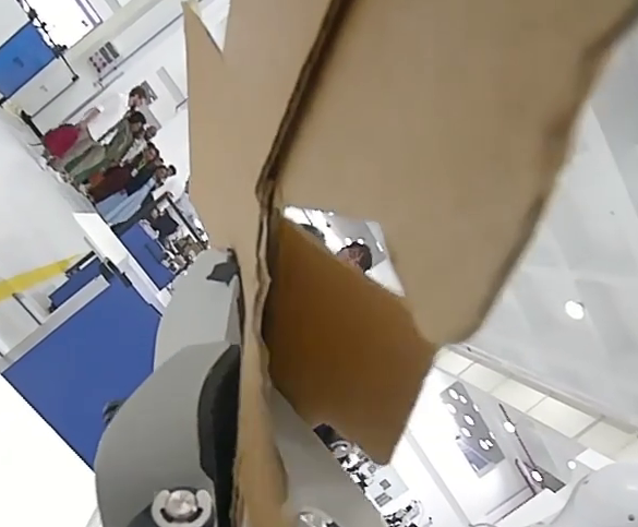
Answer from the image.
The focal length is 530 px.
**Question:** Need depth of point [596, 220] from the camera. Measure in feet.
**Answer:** 17.5

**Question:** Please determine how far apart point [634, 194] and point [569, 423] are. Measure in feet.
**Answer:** 8.8

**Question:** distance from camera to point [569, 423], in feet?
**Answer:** 20.3

